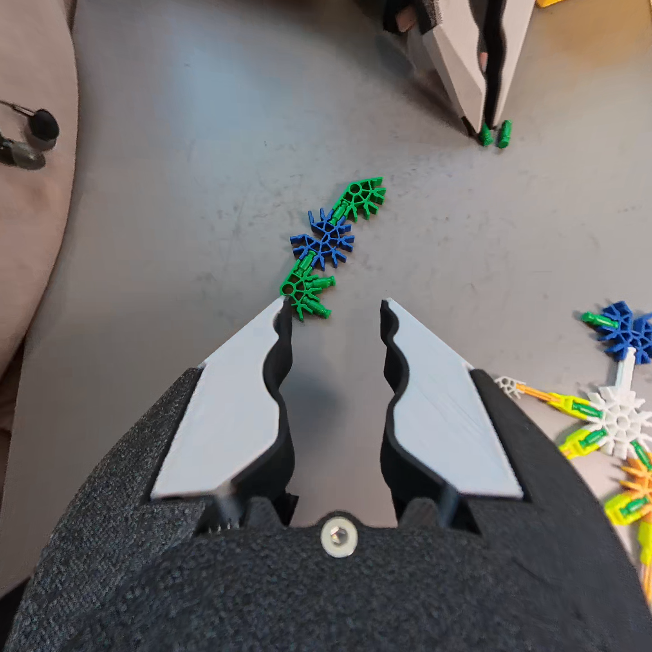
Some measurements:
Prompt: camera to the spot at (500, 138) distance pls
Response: Roughly 20.7 centimetres.

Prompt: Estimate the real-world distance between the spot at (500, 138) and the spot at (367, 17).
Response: ~13.3 centimetres

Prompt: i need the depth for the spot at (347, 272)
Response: It's 19.0 centimetres away.

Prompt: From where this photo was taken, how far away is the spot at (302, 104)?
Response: The camera is 21.7 centimetres from the spot at (302, 104).

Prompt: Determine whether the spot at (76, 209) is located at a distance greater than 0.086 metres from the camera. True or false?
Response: true

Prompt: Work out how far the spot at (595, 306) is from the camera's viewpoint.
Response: That's 18.3 centimetres.

